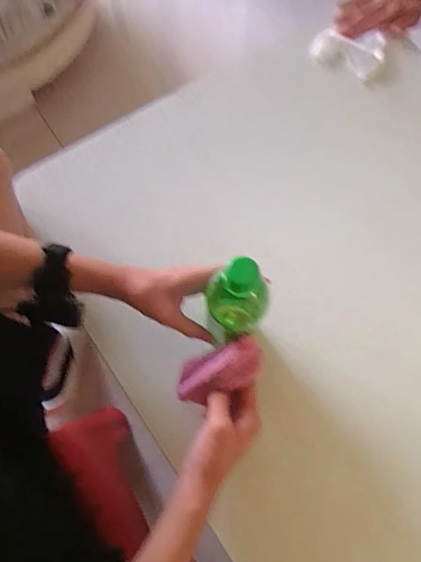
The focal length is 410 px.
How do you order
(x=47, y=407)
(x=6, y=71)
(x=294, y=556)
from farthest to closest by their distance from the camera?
1. (x=6, y=71)
2. (x=47, y=407)
3. (x=294, y=556)

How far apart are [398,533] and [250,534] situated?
0.550 ft

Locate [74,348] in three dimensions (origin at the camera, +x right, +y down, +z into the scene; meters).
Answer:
(-0.283, 0.140, 0.863)

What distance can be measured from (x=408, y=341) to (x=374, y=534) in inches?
9.84

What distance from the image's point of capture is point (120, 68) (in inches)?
56.96

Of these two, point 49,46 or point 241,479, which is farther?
point 49,46

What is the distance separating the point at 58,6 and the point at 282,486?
1089mm

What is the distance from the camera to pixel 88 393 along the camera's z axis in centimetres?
85.9

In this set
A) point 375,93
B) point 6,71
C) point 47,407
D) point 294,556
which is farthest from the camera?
point 6,71

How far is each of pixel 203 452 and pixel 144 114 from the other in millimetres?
533

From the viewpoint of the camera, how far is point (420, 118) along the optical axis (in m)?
0.657

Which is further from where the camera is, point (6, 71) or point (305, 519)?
point (6, 71)

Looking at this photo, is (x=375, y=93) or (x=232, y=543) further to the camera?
(x=375, y=93)

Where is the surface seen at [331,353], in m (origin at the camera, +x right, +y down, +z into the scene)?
(0.162, 0.097, 0.554)

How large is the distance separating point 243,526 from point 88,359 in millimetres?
520

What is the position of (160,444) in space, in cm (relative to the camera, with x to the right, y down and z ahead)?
(-6.1, 20.1, 50.8)

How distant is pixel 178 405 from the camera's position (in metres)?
0.516

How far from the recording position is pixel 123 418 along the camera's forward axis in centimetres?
89.4

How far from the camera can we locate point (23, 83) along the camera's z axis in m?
1.066

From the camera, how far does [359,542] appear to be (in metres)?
0.461

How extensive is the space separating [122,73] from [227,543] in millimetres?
1480

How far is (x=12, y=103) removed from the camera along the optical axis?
108.8 centimetres

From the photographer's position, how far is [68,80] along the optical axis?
45.61 inches
